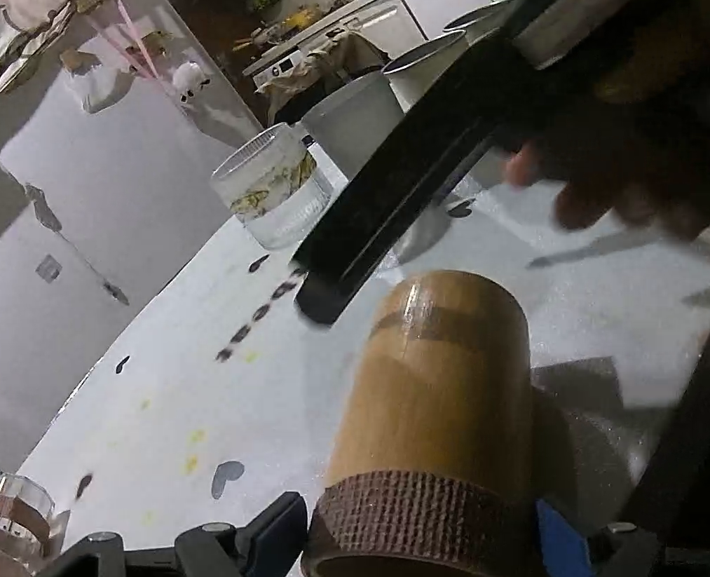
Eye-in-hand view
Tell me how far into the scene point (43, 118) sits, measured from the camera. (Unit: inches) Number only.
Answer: 42.6
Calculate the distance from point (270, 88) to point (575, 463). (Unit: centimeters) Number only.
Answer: 138.7
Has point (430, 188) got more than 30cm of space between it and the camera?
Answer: No
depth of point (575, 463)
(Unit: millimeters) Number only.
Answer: 179
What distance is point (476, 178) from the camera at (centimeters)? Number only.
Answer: 41.6
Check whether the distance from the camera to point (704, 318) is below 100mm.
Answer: No
